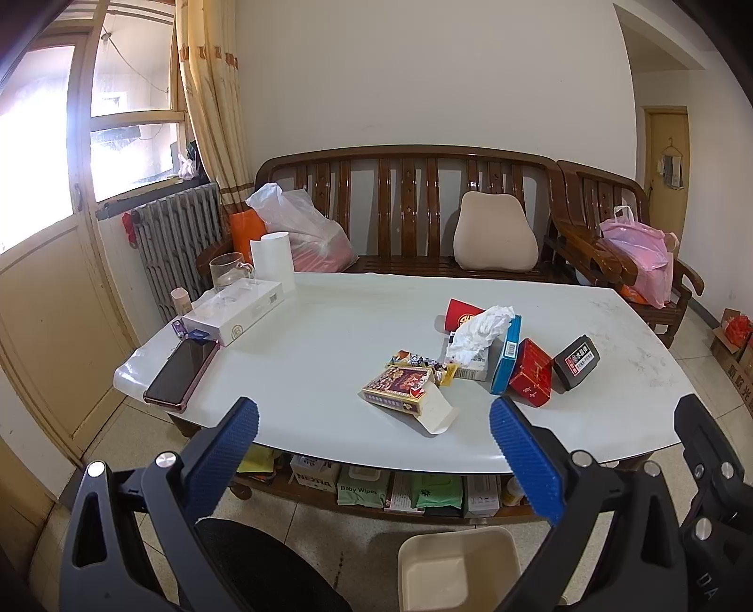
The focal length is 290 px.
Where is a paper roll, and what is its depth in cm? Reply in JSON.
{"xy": [273, 259], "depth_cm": 57.7}
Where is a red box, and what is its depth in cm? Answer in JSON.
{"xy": [532, 372], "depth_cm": 31.1}
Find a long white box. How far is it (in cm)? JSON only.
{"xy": [236, 313], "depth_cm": 47.4}
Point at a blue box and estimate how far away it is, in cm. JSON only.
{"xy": [507, 360], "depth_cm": 30.8}
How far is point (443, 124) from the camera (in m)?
1.223
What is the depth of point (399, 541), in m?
0.571
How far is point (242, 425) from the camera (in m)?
0.094
